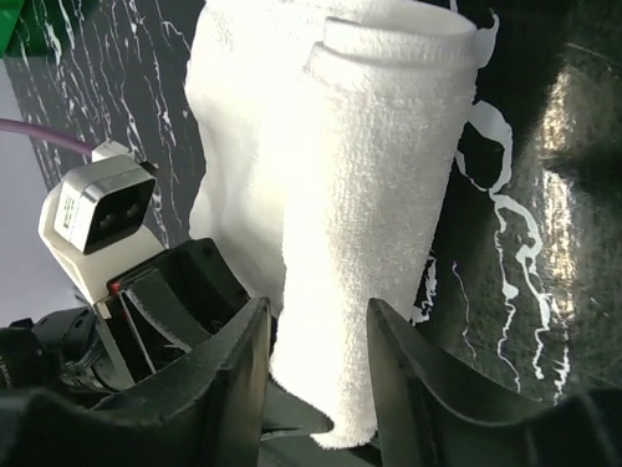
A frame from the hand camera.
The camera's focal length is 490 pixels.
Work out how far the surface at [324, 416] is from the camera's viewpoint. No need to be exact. 23 centimeters
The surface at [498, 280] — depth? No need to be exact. 20 centimeters
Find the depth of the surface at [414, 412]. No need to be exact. 7 centimeters
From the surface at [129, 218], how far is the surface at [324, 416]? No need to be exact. 14 centimeters
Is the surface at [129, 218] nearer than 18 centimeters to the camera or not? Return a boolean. false
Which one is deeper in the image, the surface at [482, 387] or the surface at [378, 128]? the surface at [378, 128]
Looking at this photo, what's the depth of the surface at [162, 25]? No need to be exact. 34 centimeters
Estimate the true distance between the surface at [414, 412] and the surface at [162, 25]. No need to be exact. 34 centimeters
